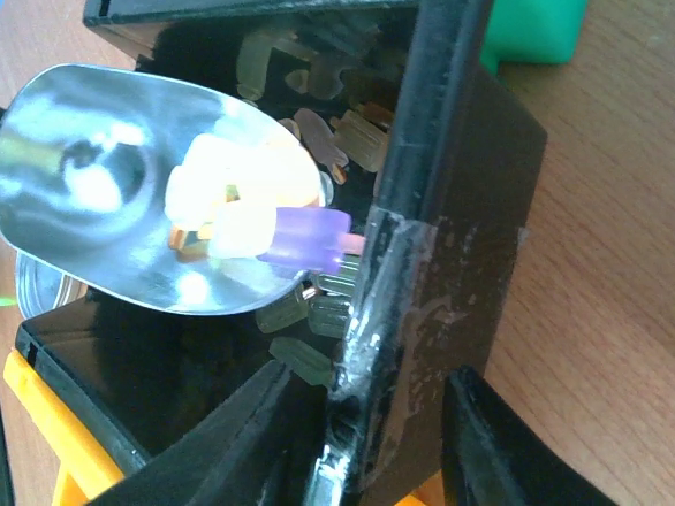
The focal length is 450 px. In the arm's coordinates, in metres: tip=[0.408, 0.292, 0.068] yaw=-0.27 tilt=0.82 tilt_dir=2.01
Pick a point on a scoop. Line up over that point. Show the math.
Scoop: at (96, 137)
Spot straight below the gripper: (374, 388)
Gap right in the picture ≈ -0.089 m
Gap up in the picture ≈ 0.067 m
Picture right, in the arm's axes = (cos(yaw), sin(yaw)) = (cos(-0.27), sin(-0.27)) = (0.964, -0.267)
Picture up, in the arm's axes = (-sin(yaw), cos(yaw)) = (0.267, 0.964)
Move = gap right · picture right + gap up · picture up = -0.089 · (0.964, -0.267) + 0.067 · (0.267, 0.964) = (-0.068, 0.088) m
New position = tip + move = (0.408, 0.292) + (-0.068, 0.088) = (0.340, 0.380) m
Distance to move = √((-0.068)² + 0.088²) = 0.111 m
Lined up before the move (within 0.02 m)? 0.111 ≥ 0.02, so no
